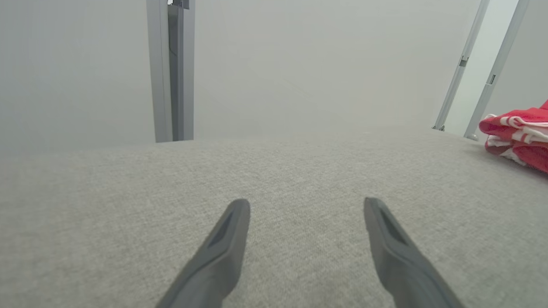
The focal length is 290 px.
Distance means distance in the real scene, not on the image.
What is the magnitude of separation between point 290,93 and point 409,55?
376 millimetres

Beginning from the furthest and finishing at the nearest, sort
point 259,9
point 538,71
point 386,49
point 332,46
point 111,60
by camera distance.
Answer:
1. point 538,71
2. point 386,49
3. point 332,46
4. point 259,9
5. point 111,60

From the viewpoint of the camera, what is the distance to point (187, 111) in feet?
1.722

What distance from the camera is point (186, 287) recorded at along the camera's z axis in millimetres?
67

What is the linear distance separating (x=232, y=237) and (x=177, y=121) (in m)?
0.469

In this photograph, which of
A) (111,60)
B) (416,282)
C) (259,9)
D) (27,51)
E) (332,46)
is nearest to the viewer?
(416,282)

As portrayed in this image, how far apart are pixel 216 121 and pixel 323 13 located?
0.974ft

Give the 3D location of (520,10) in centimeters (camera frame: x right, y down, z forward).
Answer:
(78.1, -46.7, 84.2)

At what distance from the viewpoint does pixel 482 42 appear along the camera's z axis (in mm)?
860

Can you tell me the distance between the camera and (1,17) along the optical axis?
0.353 metres

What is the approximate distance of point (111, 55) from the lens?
428mm

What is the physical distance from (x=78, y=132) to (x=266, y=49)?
0.328m

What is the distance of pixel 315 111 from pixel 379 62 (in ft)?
0.696

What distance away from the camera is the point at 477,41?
2.777ft

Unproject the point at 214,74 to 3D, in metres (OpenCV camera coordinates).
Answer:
(-0.100, -0.136, 0.527)

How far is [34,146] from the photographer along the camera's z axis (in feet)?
1.356

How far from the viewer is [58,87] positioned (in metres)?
0.407

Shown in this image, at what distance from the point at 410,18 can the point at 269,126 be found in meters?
0.444

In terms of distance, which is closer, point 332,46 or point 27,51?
point 27,51

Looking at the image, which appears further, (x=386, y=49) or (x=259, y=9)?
(x=386, y=49)

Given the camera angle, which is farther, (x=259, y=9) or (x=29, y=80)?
(x=259, y=9)

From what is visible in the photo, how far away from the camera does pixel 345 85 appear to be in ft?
2.239

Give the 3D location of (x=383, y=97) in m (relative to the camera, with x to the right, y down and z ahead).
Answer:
(0.298, -0.154, 0.767)
